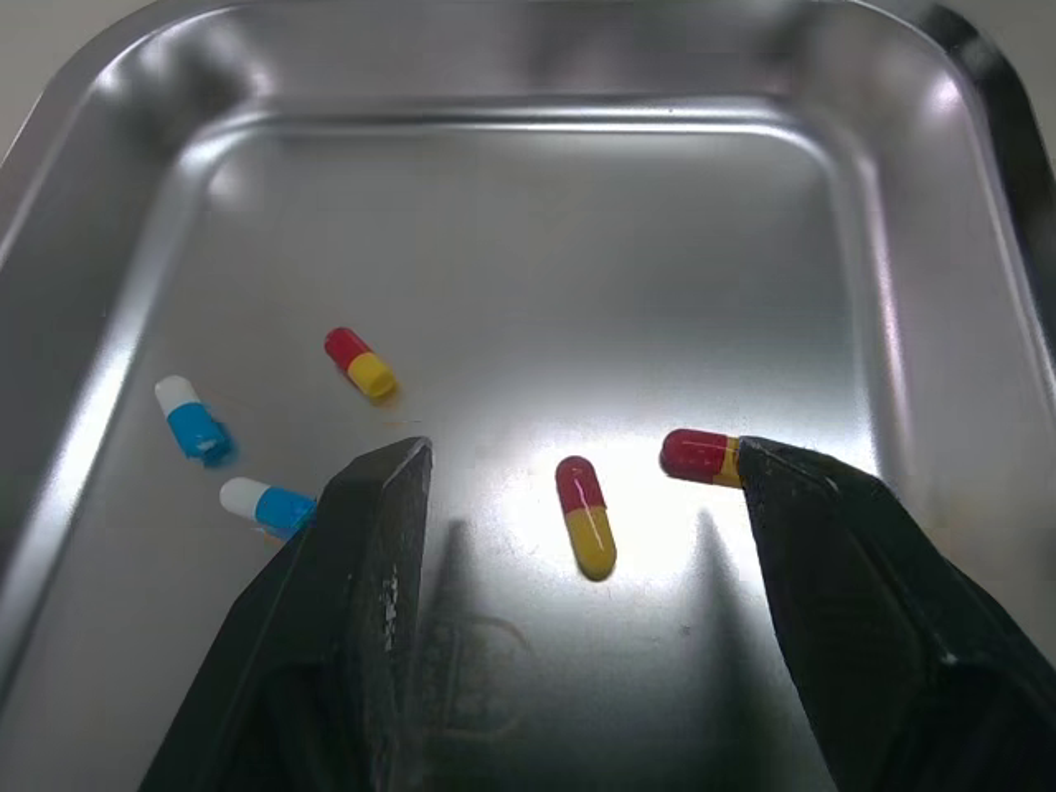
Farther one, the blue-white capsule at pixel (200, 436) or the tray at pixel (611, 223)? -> Of the blue-white capsule at pixel (200, 436) and the tray at pixel (611, 223), the one sitting further away is the tray.
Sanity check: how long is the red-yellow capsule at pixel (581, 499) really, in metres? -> Measured end to end, the red-yellow capsule at pixel (581, 499) is approximately 0.023 metres.
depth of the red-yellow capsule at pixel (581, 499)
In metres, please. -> From the viewpoint of this photo, the red-yellow capsule at pixel (581, 499) is 0.119 metres away.
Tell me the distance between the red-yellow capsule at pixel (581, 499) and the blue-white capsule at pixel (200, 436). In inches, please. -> The 3D distance between the red-yellow capsule at pixel (581, 499) and the blue-white capsule at pixel (200, 436) comes to 2.9 inches.
